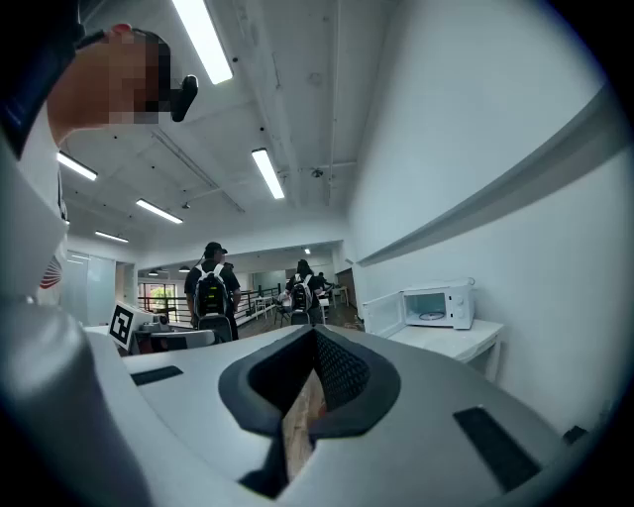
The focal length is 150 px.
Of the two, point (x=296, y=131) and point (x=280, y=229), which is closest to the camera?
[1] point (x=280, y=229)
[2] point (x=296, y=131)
2
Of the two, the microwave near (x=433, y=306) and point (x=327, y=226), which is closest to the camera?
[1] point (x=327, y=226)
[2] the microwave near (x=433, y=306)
2
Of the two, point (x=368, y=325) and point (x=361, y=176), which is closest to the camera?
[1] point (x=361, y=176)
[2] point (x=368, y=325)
2
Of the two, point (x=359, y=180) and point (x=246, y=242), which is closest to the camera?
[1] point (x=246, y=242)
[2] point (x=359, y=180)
2
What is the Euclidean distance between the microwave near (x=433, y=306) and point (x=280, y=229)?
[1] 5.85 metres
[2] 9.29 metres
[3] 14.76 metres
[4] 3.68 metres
4
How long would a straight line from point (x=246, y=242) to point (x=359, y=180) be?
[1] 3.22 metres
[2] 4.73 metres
1
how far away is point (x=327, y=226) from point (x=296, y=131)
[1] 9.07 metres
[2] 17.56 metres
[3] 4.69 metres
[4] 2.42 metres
4
